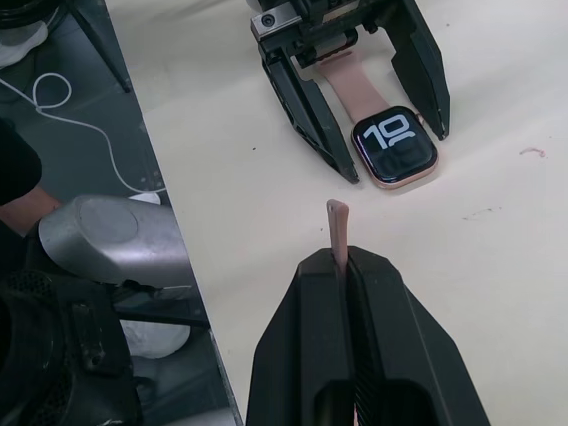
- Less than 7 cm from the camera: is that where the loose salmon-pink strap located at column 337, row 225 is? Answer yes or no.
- No
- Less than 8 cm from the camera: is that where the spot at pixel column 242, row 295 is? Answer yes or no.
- No
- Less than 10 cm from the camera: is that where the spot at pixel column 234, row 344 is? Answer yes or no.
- No
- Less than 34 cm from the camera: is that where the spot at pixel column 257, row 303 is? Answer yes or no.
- Yes
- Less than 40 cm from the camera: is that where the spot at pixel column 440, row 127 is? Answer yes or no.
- Yes
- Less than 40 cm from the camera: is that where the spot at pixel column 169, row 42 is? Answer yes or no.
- Yes
